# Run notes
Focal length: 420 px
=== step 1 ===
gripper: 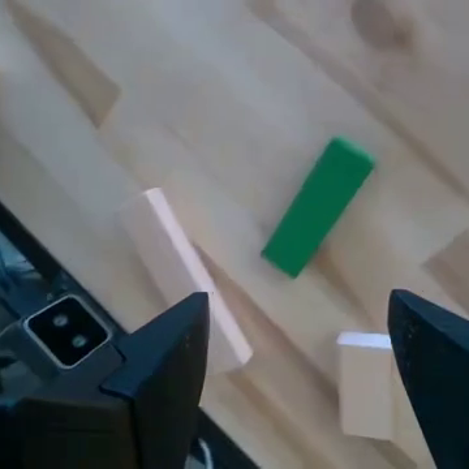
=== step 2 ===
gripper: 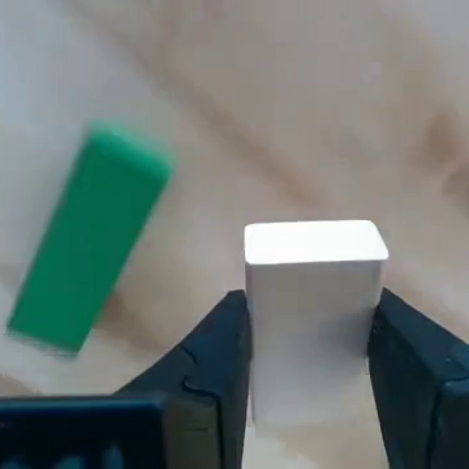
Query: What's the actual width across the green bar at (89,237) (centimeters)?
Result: 2.5
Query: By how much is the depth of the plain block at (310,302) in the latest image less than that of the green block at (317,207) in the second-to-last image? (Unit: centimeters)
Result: 12.5
